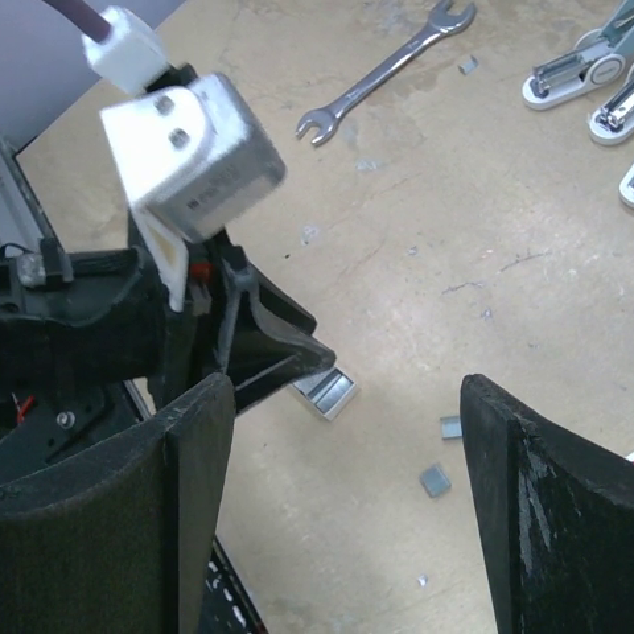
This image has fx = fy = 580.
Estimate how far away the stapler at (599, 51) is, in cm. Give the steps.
Real size ≈ 3.5 cm
Endpoints: (586, 34), (618, 75)
Size in pixels = √((618 - 586)² + (75 - 34)²) = 52 px
Distance from the camera = focal length × real size / size in pixels = 580 × 3.5 / 52 = 39.0 cm
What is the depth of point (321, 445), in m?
0.377
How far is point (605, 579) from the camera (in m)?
0.065
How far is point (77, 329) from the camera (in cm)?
21.1
